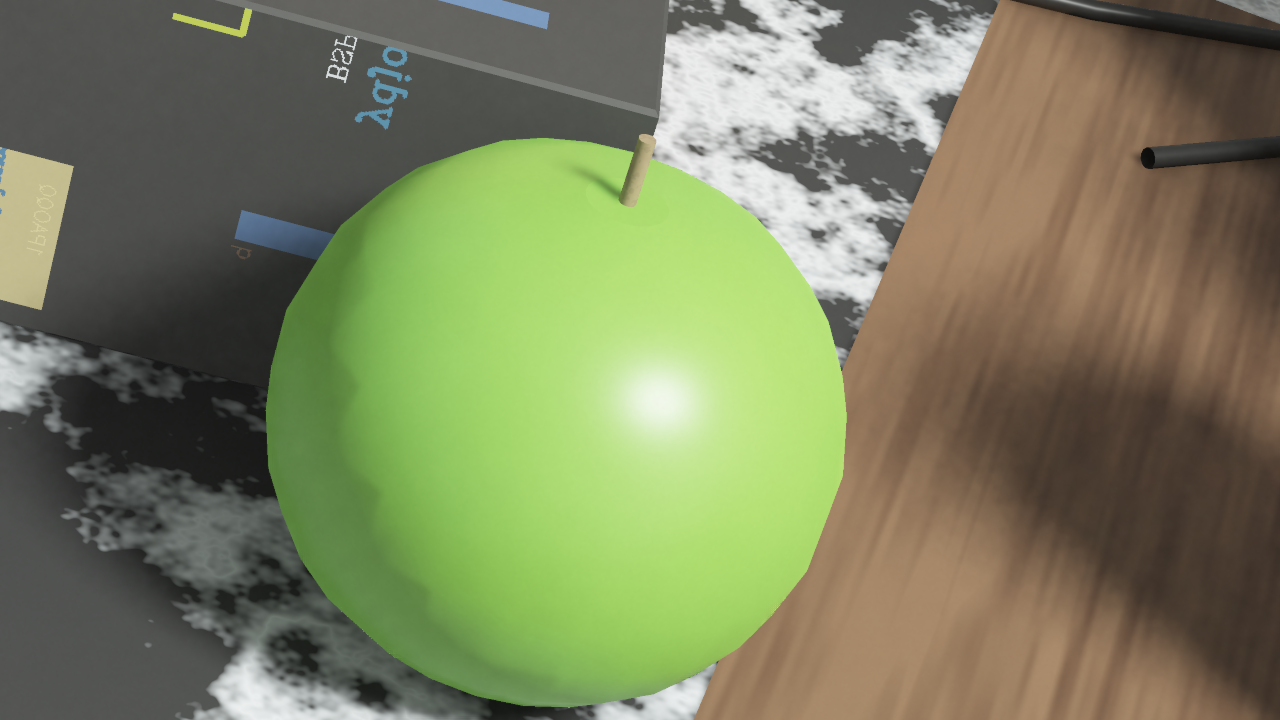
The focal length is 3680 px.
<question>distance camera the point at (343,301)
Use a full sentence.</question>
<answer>In this image, the depth of the point at (343,301) is roughly 49.5 cm.</answer>
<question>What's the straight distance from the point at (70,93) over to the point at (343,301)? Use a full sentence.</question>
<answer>From the point at (70,93) to the point at (343,301) it is 7.4 cm.</answer>
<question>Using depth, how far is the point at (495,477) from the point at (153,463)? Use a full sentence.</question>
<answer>The distance from the point at (495,477) to the point at (153,463) is 8.8 cm.</answer>
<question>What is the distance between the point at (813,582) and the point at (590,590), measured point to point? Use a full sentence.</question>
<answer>Measured in 3D, the distance from the point at (813,582) to the point at (590,590) is 9.1 cm.</answer>
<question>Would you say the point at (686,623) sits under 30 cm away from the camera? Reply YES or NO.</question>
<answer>NO</answer>
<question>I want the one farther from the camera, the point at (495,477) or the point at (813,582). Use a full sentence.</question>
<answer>Comparing how far the point at (495,477) and the point at (813,582) are from the camera, the farther is the point at (813,582).</answer>
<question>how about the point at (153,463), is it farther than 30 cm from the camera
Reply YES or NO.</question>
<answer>YES</answer>
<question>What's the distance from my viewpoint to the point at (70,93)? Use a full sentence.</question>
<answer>The distance from the camera to the point at (70,93) comes out to 54.4 cm.</answer>
